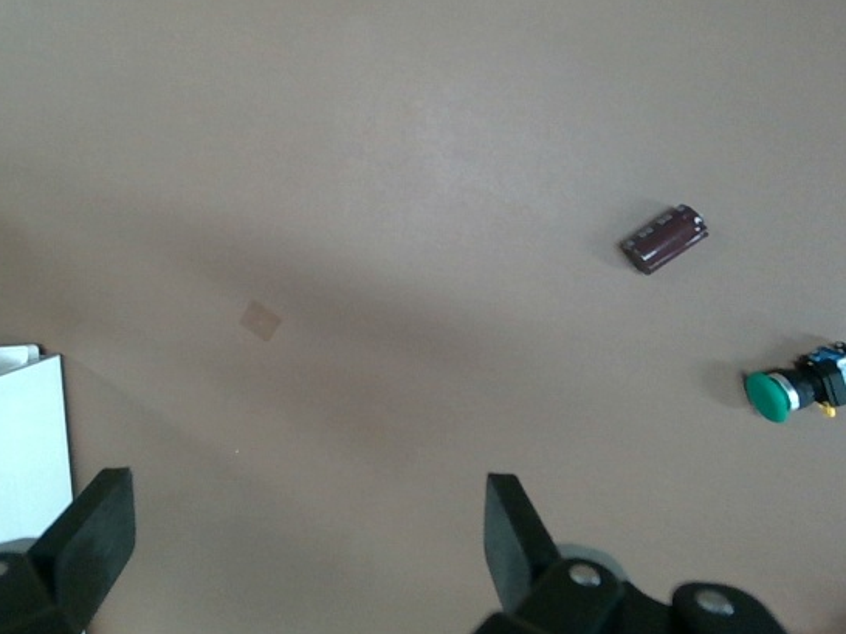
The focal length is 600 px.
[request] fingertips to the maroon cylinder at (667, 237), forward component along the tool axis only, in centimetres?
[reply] 27.5 cm from the fingertips.
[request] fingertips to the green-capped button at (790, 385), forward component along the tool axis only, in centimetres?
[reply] 26.1 cm from the fingertips.
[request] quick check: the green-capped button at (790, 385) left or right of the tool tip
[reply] Should be right.
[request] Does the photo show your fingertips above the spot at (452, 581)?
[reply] Yes.
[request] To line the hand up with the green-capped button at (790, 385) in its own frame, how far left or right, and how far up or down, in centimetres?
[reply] Move the gripper 33.2 cm to the right and 5.7 cm down.
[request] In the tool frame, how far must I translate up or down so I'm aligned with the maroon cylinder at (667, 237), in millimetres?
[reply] In the gripper's frame, the vertical correction needed to align with the maroon cylinder at (667, 237) is 50 mm up.
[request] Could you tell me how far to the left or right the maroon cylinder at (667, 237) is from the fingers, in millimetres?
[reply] It's 241 mm to the right.
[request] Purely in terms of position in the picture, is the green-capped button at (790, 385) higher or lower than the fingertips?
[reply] The green-capped button at (790, 385) is higher in the picture.
